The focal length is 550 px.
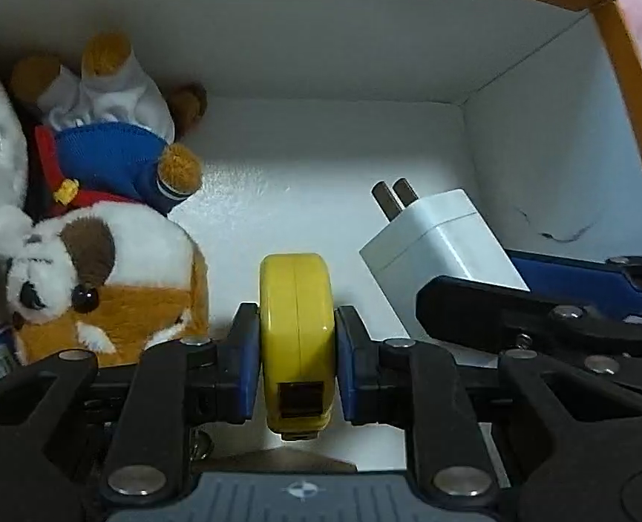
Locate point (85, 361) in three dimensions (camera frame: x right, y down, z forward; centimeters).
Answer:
(-4.0, 1.9, 9.0)

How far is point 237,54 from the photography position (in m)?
0.195

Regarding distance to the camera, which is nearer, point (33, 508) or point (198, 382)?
point (33, 508)

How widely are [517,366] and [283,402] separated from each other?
64 millimetres

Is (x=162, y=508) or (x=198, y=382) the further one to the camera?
(x=198, y=382)

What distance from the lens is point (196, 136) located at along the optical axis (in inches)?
8.25

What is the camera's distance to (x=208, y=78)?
0.678 feet

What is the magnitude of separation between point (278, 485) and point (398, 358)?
0.150ft

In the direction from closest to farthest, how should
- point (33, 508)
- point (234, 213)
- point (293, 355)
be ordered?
point (33, 508) → point (293, 355) → point (234, 213)

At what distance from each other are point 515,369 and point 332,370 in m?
0.053

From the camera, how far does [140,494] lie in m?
0.061

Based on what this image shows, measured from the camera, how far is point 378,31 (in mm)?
198

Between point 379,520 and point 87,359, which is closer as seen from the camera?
point 379,520

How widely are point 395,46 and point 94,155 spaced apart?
125 millimetres

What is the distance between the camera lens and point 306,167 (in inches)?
8.94

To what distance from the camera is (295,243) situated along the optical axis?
218mm

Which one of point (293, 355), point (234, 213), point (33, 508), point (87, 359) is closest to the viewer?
point (33, 508)

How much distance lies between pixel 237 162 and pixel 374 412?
0.454 ft

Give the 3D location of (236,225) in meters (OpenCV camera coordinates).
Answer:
(-0.032, -0.013, 0.209)

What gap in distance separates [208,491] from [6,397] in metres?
0.039

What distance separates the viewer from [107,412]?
0.281 ft

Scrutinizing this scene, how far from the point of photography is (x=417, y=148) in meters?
0.253

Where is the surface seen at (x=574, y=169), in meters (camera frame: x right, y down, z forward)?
(0.110, -0.037, 0.221)
